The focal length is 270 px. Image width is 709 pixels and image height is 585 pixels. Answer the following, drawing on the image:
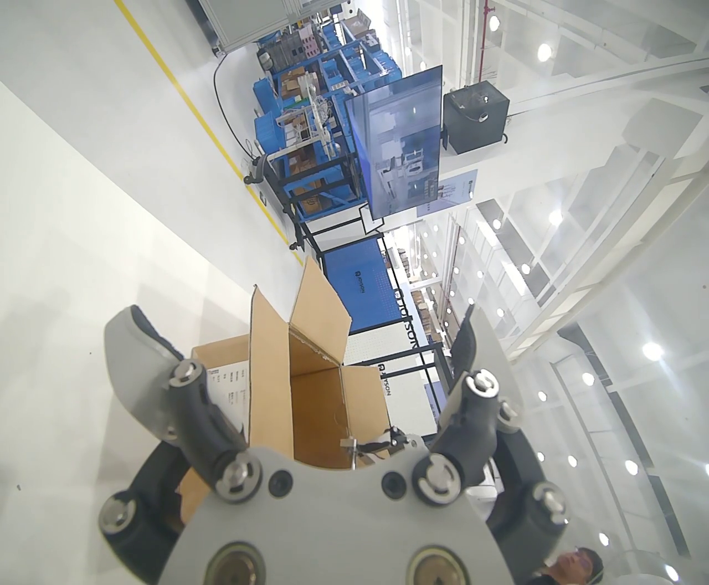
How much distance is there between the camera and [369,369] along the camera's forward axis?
2.025ft

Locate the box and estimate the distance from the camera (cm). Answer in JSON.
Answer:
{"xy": [320, 400], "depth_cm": 53.7}

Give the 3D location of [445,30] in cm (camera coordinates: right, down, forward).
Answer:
(170.5, -425.0, 392.4)

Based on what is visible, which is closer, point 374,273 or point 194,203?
point 194,203

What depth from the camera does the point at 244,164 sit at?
2424mm

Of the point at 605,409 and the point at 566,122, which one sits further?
the point at 605,409

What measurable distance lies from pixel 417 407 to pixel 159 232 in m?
3.092

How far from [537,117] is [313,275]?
4361mm

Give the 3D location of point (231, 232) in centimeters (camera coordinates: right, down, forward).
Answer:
(-77.6, -46.4, 190.0)

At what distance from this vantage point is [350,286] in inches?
152.89

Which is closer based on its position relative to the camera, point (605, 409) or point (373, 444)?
point (373, 444)

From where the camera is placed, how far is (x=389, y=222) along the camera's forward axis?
12.502ft

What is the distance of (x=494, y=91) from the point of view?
2.905 m

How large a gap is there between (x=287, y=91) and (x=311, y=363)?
448.9 cm

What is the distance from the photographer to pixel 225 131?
2221mm

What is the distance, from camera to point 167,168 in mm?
1406

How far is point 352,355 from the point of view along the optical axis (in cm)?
341.4

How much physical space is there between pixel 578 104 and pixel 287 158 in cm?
375.8
